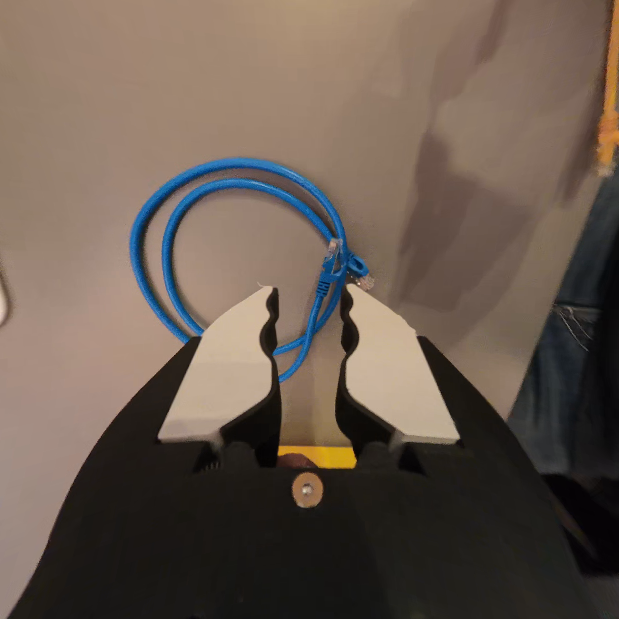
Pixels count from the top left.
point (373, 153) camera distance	184mm
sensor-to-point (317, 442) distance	268mm
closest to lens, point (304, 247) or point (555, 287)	point (304, 247)
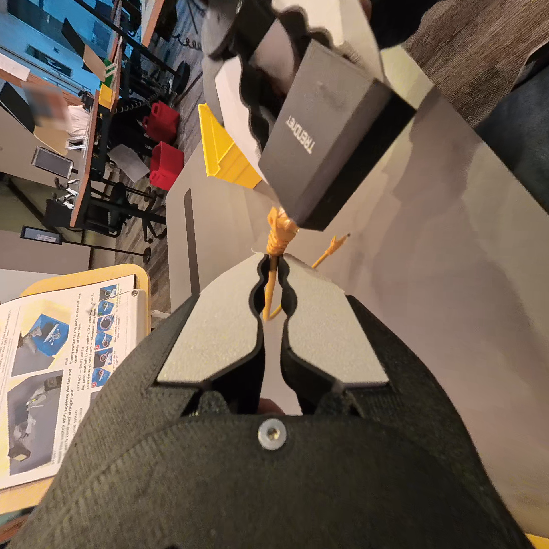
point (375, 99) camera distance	71mm
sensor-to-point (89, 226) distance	2487mm
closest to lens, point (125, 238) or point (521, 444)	point (521, 444)
